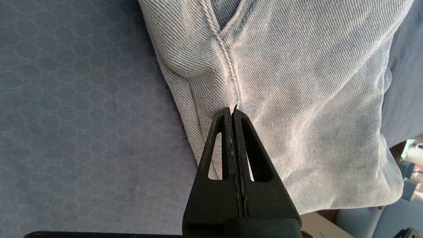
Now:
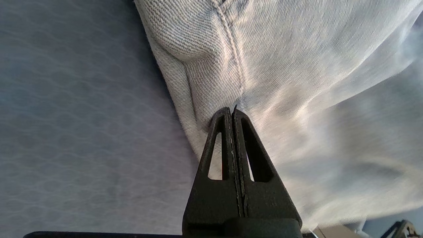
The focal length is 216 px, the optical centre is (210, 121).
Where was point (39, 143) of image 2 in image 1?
[77, 149]
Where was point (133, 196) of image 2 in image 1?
[149, 196]
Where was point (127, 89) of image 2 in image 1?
[146, 104]
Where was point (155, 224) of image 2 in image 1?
[167, 222]
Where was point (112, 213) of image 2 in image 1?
[131, 210]
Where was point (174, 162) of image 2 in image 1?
[184, 166]
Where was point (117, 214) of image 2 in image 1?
[135, 211]
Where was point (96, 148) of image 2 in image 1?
[121, 153]
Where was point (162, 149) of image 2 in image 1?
[174, 155]
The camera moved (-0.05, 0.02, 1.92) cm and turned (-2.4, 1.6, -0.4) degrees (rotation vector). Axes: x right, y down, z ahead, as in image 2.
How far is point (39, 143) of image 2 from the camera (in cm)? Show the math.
Match in image 1: (77, 149)
Lens distortion: small
With the camera's turn undone = (77, 149) rotated by (2.4, -1.6, 0.4) degrees = (69, 139)
Shift in x = 69 - 39 = 30 px
Pixels from centre = 69 - 210 = -141 px
Depth = (focal length * move right - pixels from centre * move ahead) / shift = (216 * (-0.05) - (-141) * 1.92) / 30 = (-10.8 - (-270.72)) / 30 = 259.92 / 30 = 8.7 cm
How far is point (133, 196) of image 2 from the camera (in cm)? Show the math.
Match in image 1: (149, 196)
Lens distortion: small
With the camera's turn undone = (149, 196) rotated by (2.4, -1.6, 0.4) degrees = (143, 186)
Shift in x = 143 - 133 = 10 px
Pixels from centre = 143 - 210 = -67 px
Depth = (focal length * move right - pixels from centre * move ahead) / shift = (216 * (-0.05) - (-67) * 1.92) / 10 = (-10.8 - (-128.64)) / 10 = 117.84 / 10 = 11.8 cm
